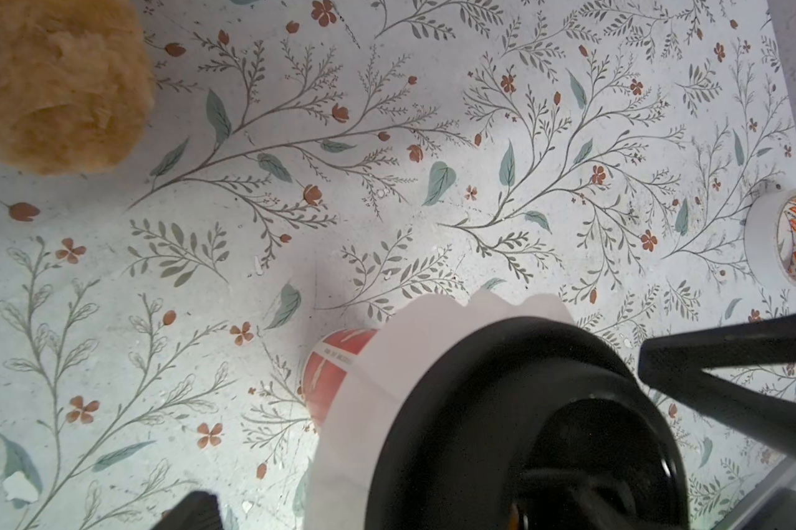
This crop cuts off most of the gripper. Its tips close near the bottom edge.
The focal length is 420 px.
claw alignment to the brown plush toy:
left by 12.7 centimetres, up by 8.0 centimetres
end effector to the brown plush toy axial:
10.4 centimetres
